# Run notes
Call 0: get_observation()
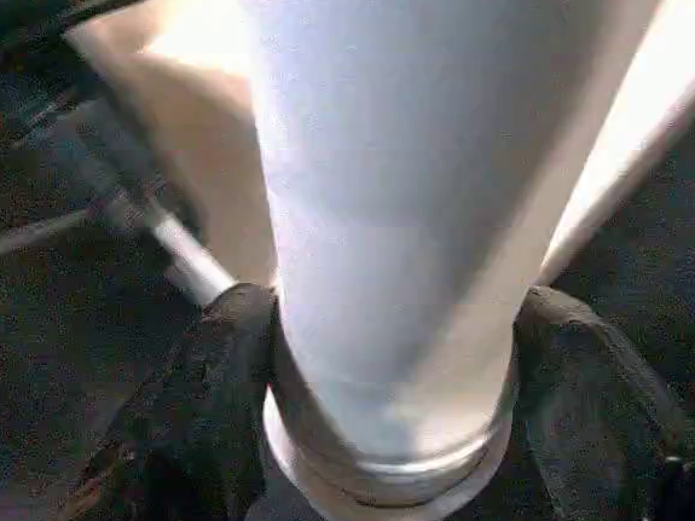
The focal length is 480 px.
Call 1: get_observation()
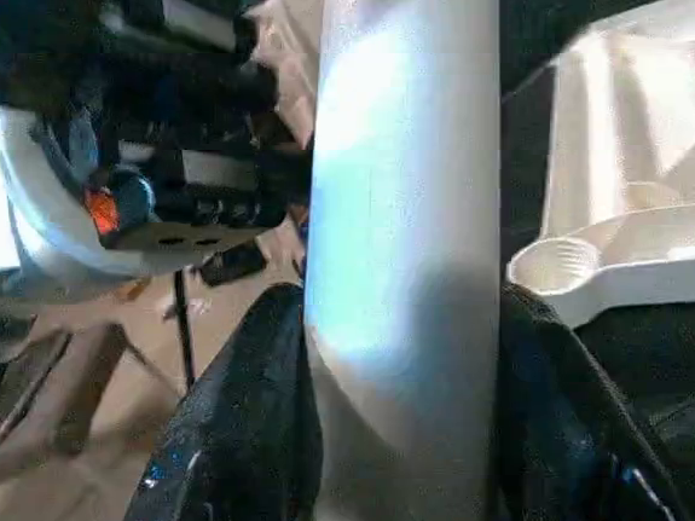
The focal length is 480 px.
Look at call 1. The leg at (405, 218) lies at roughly 8.1 centimeters from the camera.
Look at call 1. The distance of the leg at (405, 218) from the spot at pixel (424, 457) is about 4.0 centimeters.
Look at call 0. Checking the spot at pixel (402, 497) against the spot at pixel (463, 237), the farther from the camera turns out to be the spot at pixel (402, 497).
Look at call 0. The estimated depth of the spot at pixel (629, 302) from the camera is 14.0 centimeters.
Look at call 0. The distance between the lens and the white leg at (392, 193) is 5.7 centimeters.
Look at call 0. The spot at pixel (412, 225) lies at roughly 6.0 centimeters from the camera.
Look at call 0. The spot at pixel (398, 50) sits 4.8 centimeters from the camera.
